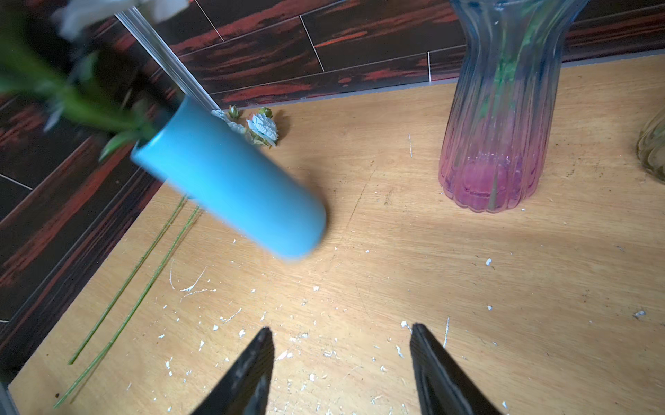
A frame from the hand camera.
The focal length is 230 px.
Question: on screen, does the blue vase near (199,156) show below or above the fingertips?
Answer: above

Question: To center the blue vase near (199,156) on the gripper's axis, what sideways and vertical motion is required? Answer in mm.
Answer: left by 127 millimetres, then up by 31 millimetres

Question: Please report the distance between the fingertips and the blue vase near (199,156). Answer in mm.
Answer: approximately 195 millimetres

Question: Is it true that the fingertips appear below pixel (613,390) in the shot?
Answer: no

